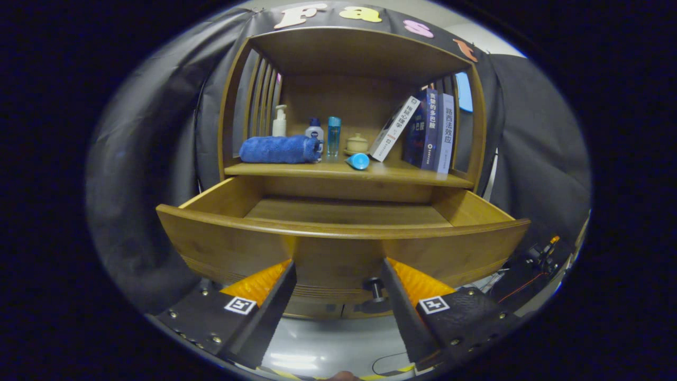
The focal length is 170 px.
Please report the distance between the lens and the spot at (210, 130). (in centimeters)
49.6 centimeters
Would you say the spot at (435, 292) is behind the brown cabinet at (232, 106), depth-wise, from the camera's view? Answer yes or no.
no
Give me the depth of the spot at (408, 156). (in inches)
20.9 inches
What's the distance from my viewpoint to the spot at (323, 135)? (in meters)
0.531 meters
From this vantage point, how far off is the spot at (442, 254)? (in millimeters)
145 millimeters
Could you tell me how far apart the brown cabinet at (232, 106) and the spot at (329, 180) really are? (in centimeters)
30.7 centimeters
